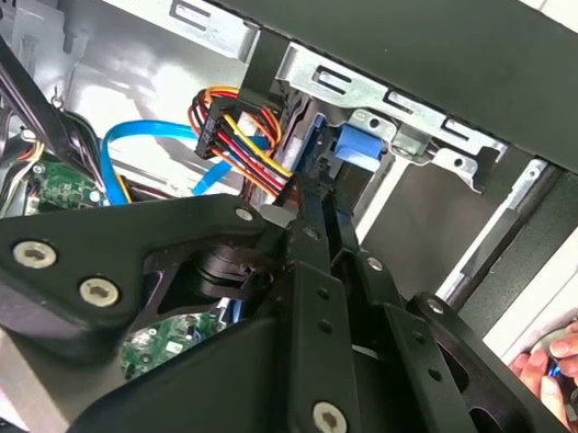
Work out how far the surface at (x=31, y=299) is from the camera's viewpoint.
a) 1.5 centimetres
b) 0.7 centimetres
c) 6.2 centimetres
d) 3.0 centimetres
c)
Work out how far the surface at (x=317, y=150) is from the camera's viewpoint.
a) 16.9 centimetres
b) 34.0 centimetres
a)
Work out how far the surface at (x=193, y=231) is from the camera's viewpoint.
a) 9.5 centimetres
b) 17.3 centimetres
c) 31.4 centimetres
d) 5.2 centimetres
a)
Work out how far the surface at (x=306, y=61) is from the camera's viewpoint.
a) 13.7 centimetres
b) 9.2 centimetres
a)
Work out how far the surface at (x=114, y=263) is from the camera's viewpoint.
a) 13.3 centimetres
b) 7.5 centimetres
b)
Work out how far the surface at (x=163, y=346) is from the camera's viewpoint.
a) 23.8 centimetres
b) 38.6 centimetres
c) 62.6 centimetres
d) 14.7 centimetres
b)
